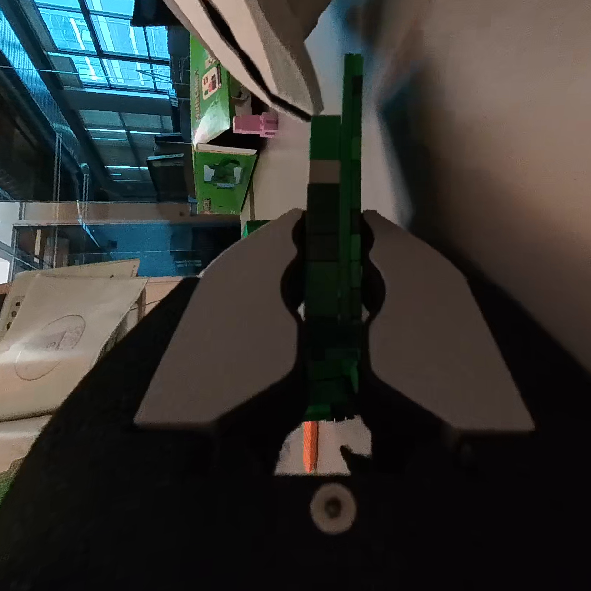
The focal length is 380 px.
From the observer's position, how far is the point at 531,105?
2.96 inches

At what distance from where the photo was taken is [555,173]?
7.2 cm

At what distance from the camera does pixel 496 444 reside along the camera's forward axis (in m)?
0.062

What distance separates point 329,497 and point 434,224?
88 mm

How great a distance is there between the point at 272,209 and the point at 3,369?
37.0 centimetres

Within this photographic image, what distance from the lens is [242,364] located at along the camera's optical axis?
3.03 inches

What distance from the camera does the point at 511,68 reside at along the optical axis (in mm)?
79

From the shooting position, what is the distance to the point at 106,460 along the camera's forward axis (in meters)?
0.065

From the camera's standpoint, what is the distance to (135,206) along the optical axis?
395.6 centimetres

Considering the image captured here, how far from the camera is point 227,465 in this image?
62mm

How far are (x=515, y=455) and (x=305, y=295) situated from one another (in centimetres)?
6.3

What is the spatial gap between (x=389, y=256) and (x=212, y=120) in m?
0.379

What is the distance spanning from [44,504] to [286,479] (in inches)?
1.33

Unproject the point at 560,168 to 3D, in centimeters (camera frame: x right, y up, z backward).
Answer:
(5.5, 2.6, -7.1)

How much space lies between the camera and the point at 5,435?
465 millimetres

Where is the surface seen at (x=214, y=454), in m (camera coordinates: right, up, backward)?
(-0.012, -0.025, -0.068)

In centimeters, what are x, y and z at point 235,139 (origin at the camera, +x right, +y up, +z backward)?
(-6.9, 18.8, -43.7)

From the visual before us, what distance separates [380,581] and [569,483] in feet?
0.105
